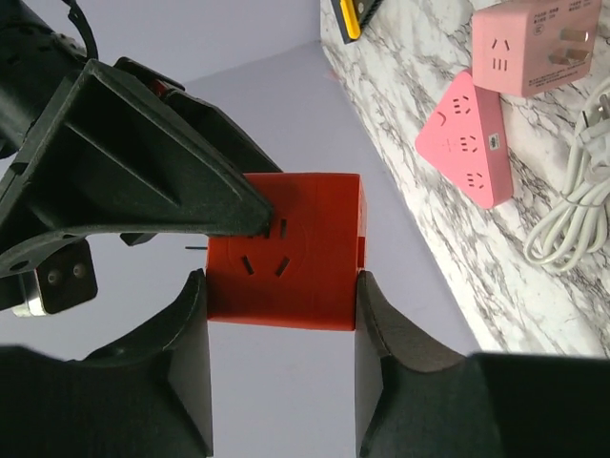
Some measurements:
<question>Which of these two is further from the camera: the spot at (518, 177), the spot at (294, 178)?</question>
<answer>the spot at (518, 177)</answer>
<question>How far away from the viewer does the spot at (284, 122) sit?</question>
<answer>roughly 83.6 cm</answer>
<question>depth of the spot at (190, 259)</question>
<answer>roughly 71.2 cm</answer>
